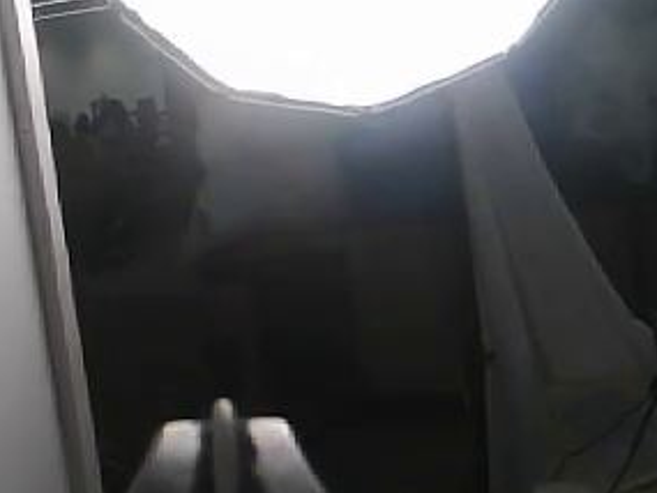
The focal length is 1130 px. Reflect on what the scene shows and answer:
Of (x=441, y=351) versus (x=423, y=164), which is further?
(x=441, y=351)

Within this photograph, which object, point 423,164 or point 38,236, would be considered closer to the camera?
point 38,236

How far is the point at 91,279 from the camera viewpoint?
3215mm

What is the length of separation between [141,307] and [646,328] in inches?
56.12

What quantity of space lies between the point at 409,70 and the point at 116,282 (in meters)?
1.61

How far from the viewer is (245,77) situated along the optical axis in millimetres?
1842

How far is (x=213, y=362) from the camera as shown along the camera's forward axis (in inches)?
124.64

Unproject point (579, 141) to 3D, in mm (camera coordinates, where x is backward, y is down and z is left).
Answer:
(-2442, -221, -522)

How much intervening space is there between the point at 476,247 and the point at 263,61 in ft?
2.50

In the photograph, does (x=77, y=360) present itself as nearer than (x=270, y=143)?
Yes

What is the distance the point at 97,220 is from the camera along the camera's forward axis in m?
3.20

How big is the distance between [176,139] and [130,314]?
1.692ft

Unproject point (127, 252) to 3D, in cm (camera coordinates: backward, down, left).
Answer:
(-318.1, 1.7, 56.8)

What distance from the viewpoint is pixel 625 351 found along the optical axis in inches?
92.22

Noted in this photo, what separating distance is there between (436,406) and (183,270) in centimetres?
78.0

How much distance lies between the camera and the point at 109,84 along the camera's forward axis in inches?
124.00

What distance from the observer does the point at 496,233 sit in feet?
7.78

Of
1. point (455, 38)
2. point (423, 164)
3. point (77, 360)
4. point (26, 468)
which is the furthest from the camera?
point (423, 164)

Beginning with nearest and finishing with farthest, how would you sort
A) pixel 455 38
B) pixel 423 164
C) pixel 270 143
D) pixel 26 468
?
pixel 26 468 → pixel 455 38 → pixel 423 164 → pixel 270 143

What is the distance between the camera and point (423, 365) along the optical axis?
3.09 metres

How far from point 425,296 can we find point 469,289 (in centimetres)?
48.8

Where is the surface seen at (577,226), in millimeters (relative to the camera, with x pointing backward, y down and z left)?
(-2369, -41, -500)

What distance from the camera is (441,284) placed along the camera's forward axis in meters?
2.84
